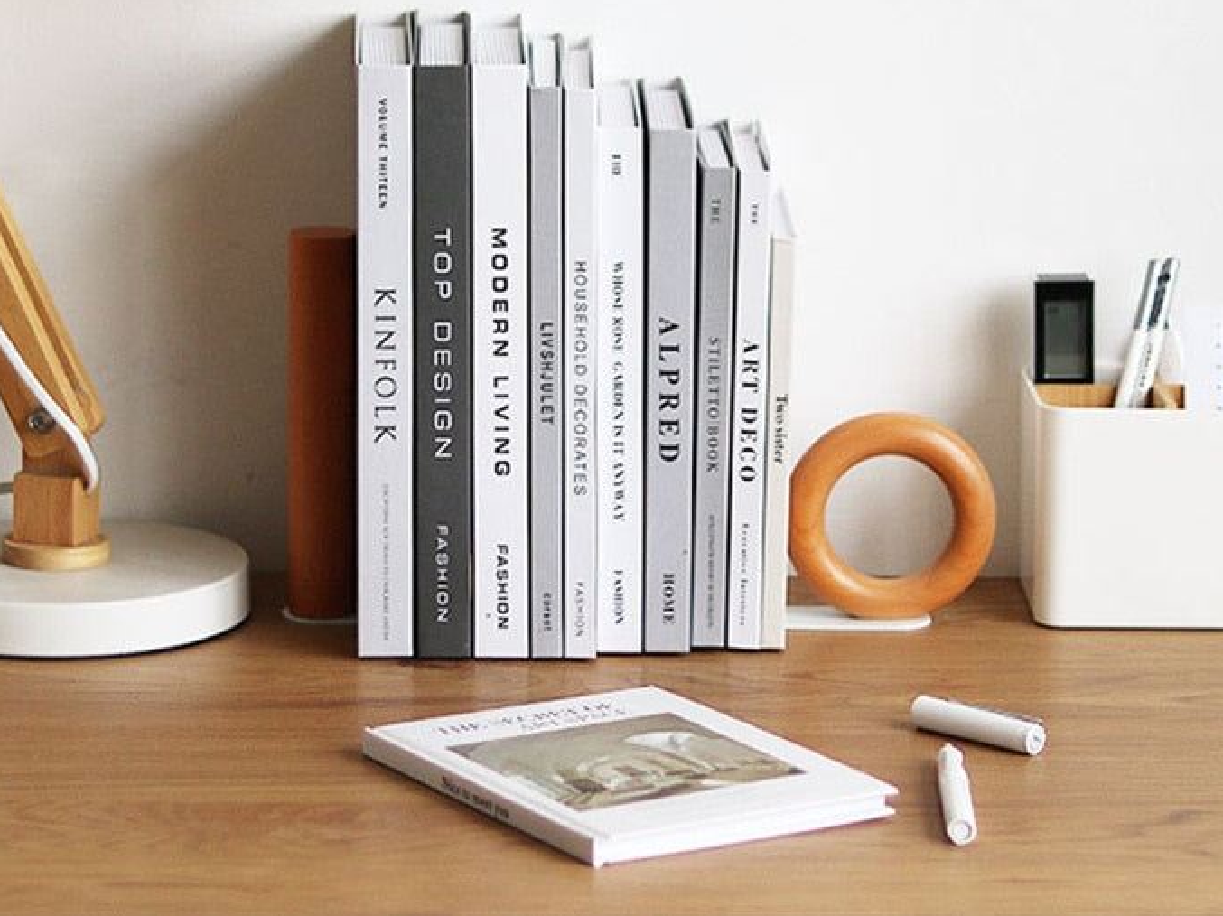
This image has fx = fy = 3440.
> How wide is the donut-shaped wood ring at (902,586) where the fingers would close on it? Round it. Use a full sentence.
The real-world width of the donut-shaped wood ring at (902,586) is close to 9 cm.
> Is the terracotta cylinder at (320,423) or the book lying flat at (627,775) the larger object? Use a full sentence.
Of the book lying flat at (627,775) and the terracotta cylinder at (320,423), the bigger one in real life is the book lying flat.
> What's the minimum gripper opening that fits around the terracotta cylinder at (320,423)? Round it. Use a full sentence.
The width across the terracotta cylinder at (320,423) works out to 3 cm.
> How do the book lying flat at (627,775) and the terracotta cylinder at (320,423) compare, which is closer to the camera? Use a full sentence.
When the book lying flat at (627,775) and the terracotta cylinder at (320,423) are compared by distance to the camera, the closer is the book lying flat.
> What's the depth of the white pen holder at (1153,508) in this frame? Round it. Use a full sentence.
The photo places the white pen holder at (1153,508) at a depth of 148 cm.
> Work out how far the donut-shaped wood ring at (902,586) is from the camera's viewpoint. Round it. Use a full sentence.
Along the camera's viewing axis, the donut-shaped wood ring at (902,586) is 149 cm out.
